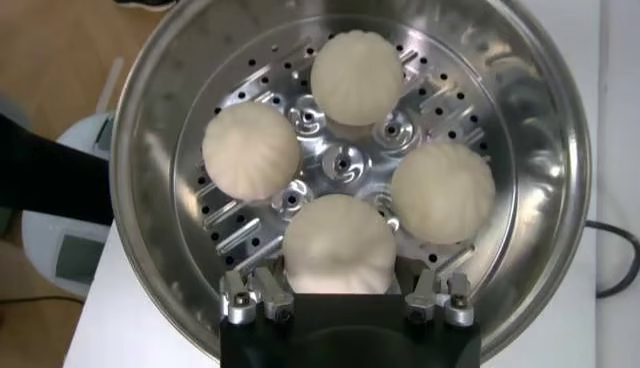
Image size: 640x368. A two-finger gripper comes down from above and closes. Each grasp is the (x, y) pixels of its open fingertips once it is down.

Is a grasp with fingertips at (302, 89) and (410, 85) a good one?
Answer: Yes

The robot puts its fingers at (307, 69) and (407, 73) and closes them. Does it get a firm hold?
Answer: Yes

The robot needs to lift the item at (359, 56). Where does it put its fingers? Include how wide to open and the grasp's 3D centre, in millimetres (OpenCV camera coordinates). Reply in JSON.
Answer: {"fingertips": [[302, 82], [411, 87]], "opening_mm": 90, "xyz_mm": [27, -83, 271]}

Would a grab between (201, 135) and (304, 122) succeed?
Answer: Yes

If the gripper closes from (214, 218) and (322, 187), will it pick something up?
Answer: No

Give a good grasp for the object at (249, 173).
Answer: [[208, 192], [297, 118]]

